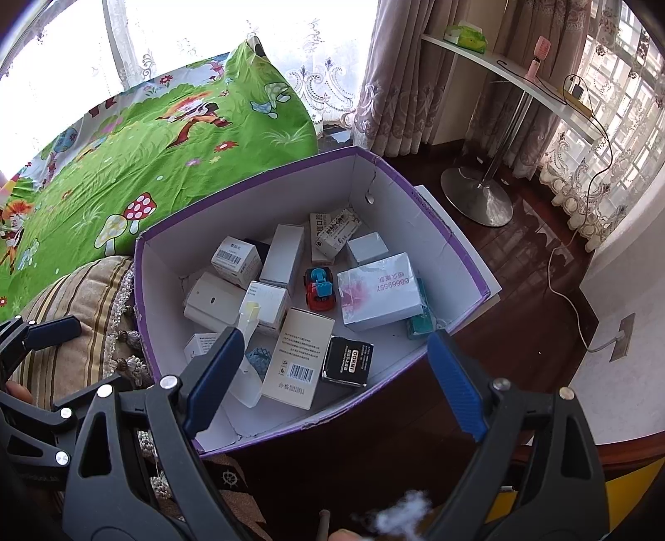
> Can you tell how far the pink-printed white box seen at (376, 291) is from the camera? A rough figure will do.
0.28 meters.
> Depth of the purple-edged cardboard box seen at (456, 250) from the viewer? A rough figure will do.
0.24 meters.
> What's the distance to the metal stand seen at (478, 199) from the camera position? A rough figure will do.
1.12 meters.
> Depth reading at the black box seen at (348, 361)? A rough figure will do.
0.20 meters.
